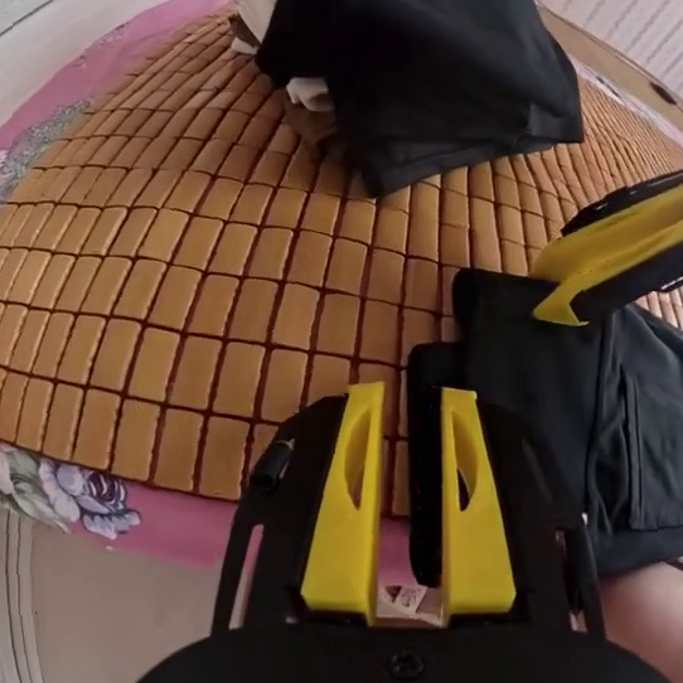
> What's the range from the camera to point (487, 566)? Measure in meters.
Roughly 0.057 meters.
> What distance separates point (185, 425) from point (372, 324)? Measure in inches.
Roughly 4.5 inches.
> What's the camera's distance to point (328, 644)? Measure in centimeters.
Roughly 4.4 centimeters.
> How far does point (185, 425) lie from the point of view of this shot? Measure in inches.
Roughly 6.8 inches.
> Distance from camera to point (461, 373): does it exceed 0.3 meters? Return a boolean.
False
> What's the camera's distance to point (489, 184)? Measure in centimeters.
Roughly 27.6 centimeters.
